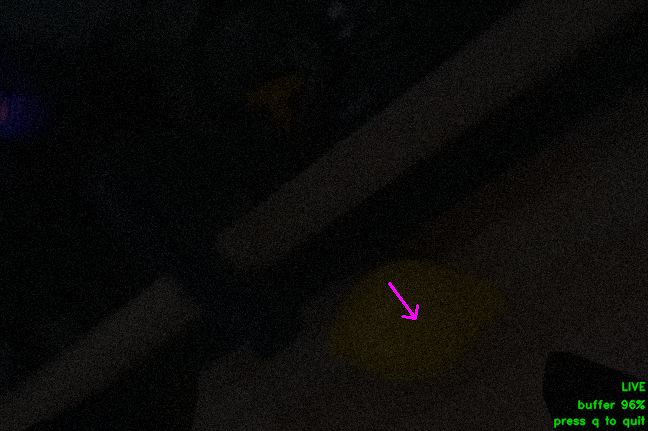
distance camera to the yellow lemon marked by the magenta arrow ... 174 mm
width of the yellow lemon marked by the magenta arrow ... 46 mm
